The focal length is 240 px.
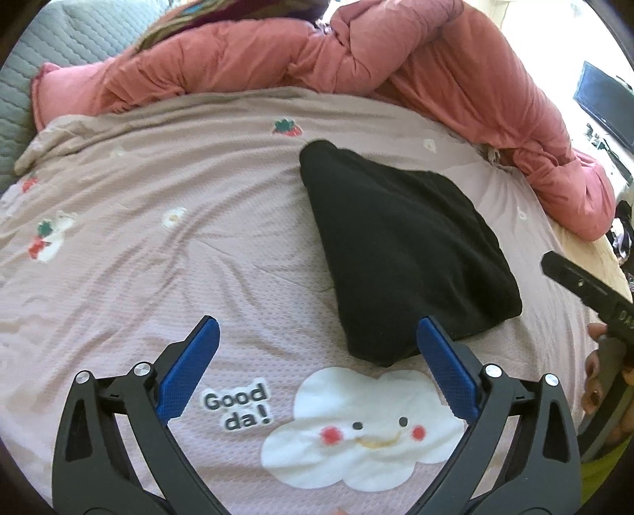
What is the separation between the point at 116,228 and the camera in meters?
0.211

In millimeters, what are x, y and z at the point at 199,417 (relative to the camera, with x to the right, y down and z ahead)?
(-78, 110, 122)

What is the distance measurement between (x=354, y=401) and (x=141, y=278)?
0.688 ft

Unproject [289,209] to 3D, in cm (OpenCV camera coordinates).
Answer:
(-3.0, -4.8, 26.4)

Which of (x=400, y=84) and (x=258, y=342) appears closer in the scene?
(x=258, y=342)

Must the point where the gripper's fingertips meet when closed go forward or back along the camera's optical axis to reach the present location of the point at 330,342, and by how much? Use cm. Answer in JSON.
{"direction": "forward", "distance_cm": 4.6}

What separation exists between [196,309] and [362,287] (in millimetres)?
132

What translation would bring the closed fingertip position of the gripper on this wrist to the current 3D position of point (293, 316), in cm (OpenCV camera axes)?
(-1.8, 1.5, 5.7)

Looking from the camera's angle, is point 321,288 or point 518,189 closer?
point 321,288

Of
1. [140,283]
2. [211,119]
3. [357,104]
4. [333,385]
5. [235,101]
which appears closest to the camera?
[333,385]

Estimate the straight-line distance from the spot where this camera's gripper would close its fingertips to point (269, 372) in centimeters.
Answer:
6.3

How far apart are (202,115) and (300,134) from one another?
0.202m

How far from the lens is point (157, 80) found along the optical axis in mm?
307

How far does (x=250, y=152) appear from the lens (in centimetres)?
30.4

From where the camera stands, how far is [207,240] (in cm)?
22.6

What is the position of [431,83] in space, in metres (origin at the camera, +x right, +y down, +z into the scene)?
(0.269, -0.395, 0.422)

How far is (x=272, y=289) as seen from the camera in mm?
201

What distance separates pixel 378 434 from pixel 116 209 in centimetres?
35.4

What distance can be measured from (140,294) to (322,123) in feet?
1.292

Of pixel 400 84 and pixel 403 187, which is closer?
pixel 403 187

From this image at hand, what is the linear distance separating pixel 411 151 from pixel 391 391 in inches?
15.51

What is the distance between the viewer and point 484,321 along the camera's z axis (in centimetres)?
17.0

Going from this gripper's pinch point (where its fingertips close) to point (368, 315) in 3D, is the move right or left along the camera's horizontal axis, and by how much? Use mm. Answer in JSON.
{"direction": "right", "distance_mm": 34}

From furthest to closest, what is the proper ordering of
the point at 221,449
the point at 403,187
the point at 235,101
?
the point at 235,101
the point at 403,187
the point at 221,449

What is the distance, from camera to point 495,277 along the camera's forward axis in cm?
17.2

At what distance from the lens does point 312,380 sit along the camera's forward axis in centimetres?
15.4

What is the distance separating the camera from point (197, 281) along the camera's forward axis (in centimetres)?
19.6
